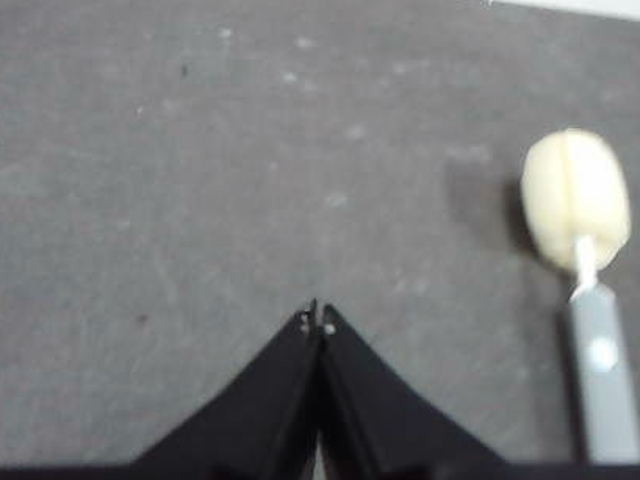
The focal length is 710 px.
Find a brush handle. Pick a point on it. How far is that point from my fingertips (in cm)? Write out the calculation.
Where the fingertips would meet: at (316, 328), depth ≈ 13.3 cm
Brush handle: at (612, 430), depth ≈ 27.6 cm
Forward = object depth − fingertip depth = 27.6 − 13.3 = 14.3 cm
Right of the fingertips ≈ 11.4 cm
Down from the fingertips ≈ 6.8 cm
Straight-line distance = √(forward² + right² + down²) = √(14.3² + 11.4² + 6.8²) = 19.5 cm
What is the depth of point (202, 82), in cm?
49.1
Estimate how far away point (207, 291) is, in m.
0.32
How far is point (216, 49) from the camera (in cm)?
54.1
